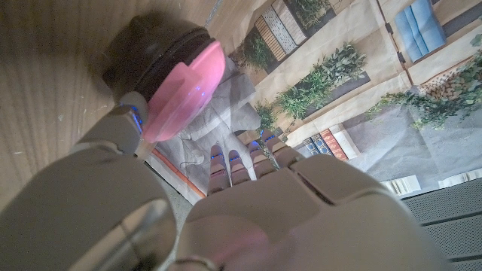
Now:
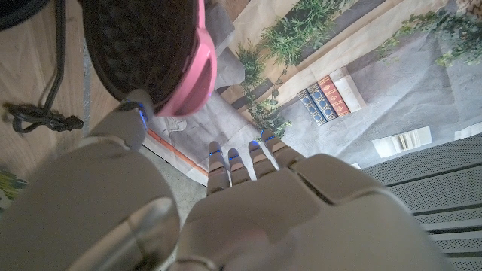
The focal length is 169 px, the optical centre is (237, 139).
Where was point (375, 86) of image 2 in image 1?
[366, 139]
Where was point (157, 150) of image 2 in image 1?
[172, 181]
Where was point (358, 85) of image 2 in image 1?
[352, 138]
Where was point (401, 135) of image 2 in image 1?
[394, 181]
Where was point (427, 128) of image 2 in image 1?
[414, 176]
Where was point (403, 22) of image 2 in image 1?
[382, 97]
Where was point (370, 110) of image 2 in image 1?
[364, 158]
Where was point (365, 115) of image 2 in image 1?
[361, 162]
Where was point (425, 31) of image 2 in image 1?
[399, 104]
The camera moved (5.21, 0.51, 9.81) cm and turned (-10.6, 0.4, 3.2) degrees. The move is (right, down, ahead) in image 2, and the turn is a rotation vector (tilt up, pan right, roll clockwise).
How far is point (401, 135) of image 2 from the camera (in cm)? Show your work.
In image 1: (394, 181)
Lens distortion: small
With the camera's turn undone = (394, 181) rotated by (10.6, -0.4, -3.2) degrees = (389, 140)
Disparity in x = 389 − 401 = -12 px
Pixels from centre = 389 − 237 = 152 px
Depth = (focal length × move right − pixels from centre × move ahead) / disparity = (169 × 5.21 − 152 × 9.81) / (-12) = (880.49 − 1491.12) / (-12) = -610.63 / (-12) = 50.9 cm
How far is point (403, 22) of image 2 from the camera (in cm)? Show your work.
In image 1: (382, 97)
Lens distortion: small, but non-square pixels can throw off triangulation
Estimated depth ≈ 35.0 cm
